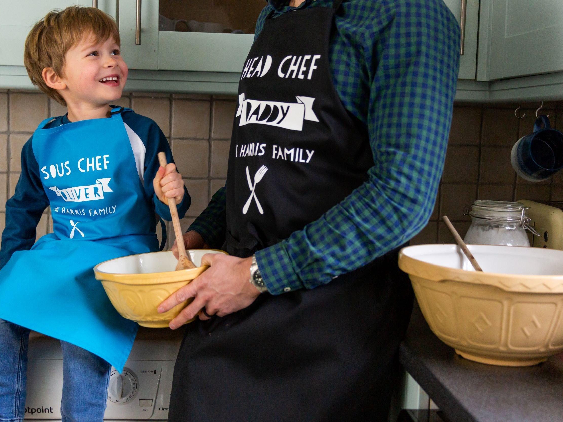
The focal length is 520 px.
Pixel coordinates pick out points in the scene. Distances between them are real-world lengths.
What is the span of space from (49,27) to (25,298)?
1.82 ft

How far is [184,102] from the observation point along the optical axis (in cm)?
151

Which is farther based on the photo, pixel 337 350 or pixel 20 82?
pixel 20 82

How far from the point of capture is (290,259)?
75 centimetres

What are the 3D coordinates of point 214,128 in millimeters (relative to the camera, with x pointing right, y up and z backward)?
(-193, 238, -1517)

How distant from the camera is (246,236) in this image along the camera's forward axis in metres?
0.88

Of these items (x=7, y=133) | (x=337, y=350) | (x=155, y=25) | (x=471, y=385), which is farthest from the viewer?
(x=7, y=133)

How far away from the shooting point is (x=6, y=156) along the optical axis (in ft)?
4.91

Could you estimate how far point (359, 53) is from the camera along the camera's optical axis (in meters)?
0.76

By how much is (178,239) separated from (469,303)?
0.48m

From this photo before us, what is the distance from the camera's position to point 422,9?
0.71 m

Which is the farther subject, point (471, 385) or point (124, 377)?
point (124, 377)

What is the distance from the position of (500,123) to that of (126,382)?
1.23 m

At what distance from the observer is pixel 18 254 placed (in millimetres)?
1046

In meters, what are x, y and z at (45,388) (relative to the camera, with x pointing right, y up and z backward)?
(-0.47, -0.35, -1.04)

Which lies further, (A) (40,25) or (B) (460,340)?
(A) (40,25)

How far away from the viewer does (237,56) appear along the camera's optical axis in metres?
1.21

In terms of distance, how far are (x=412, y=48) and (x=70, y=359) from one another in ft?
2.57

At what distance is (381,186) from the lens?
0.69 meters

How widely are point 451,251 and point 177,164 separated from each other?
921 mm

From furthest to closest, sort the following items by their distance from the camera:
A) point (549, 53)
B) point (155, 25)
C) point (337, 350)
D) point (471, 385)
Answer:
point (155, 25), point (549, 53), point (337, 350), point (471, 385)

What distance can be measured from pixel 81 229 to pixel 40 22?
0.45 m

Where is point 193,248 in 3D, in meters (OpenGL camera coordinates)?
(-0.18, -0.08, -1.05)
